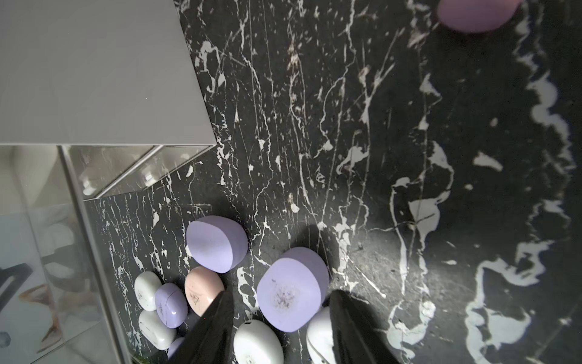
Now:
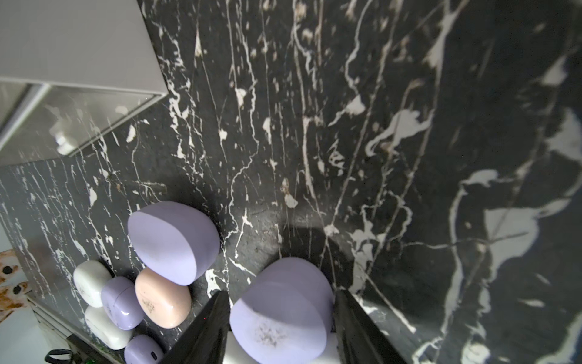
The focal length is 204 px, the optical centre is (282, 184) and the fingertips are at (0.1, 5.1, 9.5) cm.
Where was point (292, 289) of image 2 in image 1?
[299, 262]
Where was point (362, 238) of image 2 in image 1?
[341, 229]
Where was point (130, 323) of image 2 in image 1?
[176, 321]
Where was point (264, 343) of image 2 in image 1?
[280, 307]
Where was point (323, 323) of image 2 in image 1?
[319, 288]
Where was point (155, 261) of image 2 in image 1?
[204, 256]
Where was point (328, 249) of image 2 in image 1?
[321, 240]
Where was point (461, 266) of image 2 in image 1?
[403, 241]
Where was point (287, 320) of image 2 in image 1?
[295, 284]
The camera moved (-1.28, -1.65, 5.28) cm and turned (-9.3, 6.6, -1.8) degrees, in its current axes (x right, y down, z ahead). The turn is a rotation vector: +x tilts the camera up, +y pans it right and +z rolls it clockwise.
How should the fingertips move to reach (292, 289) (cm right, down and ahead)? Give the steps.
In image 1: (299, 262)
Lens distortion: small
Corrected for the turn = (299, 262) rotated by (9.3, -6.6, 1.8) degrees = (273, 226)
Shift in y = 226 - 289 = -63 px
Pixels from centre = 226 - 184 = 42 px
Depth = (focal length * move down - pixels from centre * move ahead) / shift = (204 * (-1.65) - 42 * 5.28) / (-63) = (-336.6 - 221.76) / (-63) = -558.36 / (-63) = 8.9 cm
Right of the camera: about 0.4 cm
Down from the camera: about 4.3 cm
Offset = (right, down, depth) - fingertips = (0.4, 4.3, 8.9) - (0.1, 5.1, 9.5) = (0.3, -0.8, -0.6) cm
Between the fingers? yes
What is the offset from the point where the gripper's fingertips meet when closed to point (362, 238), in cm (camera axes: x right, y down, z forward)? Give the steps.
In image 1: (341, 229)
Lens distortion: small
Corrected for the turn = (341, 229) rotated by (9.3, -6.6, 1.8) degrees = (314, 196)
Shift in x = 314 - 362 = -48 px
Pixels from centre = 314 - 282 = 32 px
Depth = (focal length * move right - pixels from centre * move ahead) / shift = (204 * (-1.28) - 32 * 5.28) / (-48) = (-261.12 - 168.96) / (-48) = -430.08 / (-48) = 9.0 cm
Right of the camera: about 3.5 cm
Down from the camera: about 2.2 cm
Offset = (right, down, depth) - fingertips = (3.5, 2.2, 9.0) - (0.1, 5.1, 9.5) = (3.4, -2.9, -0.5) cm
Between the fingers? no
